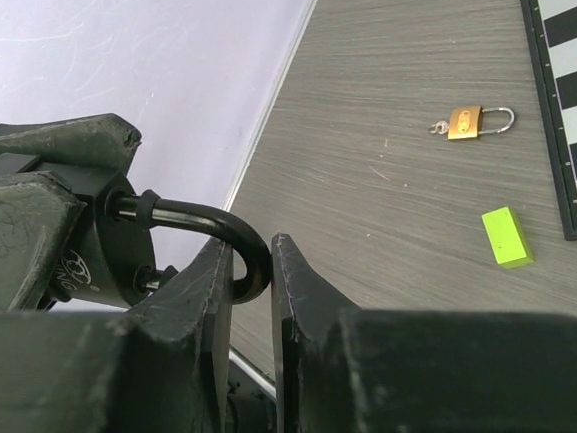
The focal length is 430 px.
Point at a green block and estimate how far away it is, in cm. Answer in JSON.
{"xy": [509, 245], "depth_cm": 38.4}
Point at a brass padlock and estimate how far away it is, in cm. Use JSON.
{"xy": [462, 128], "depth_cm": 46.3}
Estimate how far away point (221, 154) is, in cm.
77.3
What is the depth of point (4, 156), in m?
0.158
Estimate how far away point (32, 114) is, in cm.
57.4
